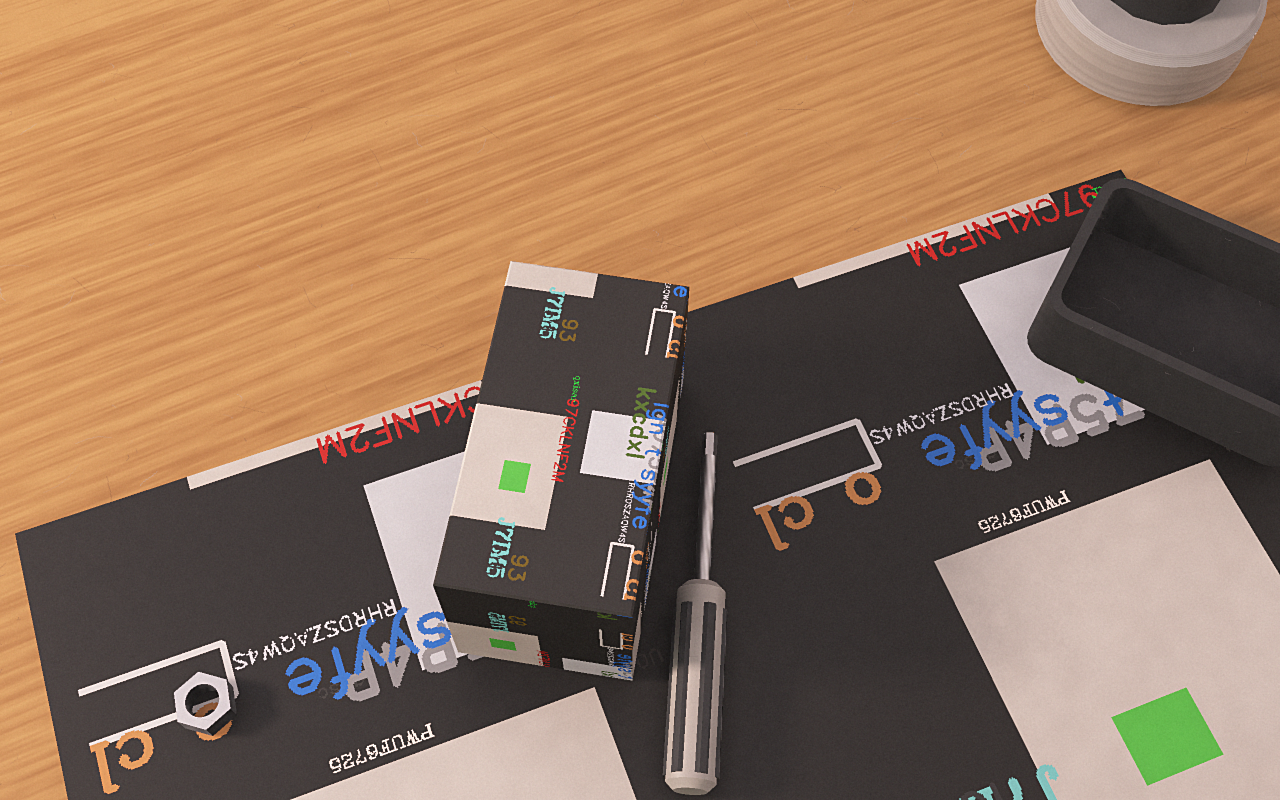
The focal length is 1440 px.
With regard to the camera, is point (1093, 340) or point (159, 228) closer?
point (1093, 340)

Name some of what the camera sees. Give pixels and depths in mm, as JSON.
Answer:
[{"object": "screwdriver", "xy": [697, 658], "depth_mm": 525}, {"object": "box", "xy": [565, 471], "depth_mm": 493}]

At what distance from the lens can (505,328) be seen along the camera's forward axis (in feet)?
1.698

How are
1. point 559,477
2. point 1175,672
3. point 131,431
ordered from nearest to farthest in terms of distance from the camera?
point 559,477
point 1175,672
point 131,431

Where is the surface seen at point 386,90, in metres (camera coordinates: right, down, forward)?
(-0.117, -0.143, 0.664)

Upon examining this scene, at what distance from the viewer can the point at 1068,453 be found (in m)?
0.583

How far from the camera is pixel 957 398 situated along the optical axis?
1.947ft

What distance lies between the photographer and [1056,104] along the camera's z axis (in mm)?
662

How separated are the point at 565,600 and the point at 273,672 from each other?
13.8 centimetres

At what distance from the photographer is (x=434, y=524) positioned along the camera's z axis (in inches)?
22.35

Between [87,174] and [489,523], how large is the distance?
28.9cm

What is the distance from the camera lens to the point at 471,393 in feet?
1.948

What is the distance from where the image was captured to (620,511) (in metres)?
0.486

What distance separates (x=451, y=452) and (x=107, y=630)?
14.7 centimetres

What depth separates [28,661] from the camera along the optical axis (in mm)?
543

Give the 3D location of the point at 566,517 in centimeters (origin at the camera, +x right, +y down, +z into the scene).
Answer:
(-2.5, 4.0, 48.5)

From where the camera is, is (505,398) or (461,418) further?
(461,418)

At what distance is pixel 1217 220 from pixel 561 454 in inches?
11.63
